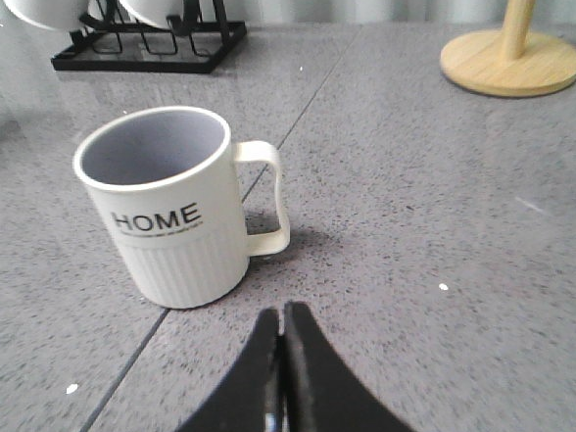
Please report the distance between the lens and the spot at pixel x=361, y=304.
approximately 28.3 cm
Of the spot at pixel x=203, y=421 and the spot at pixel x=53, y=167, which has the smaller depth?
the spot at pixel x=203, y=421
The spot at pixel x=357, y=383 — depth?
approximately 8.0 cm
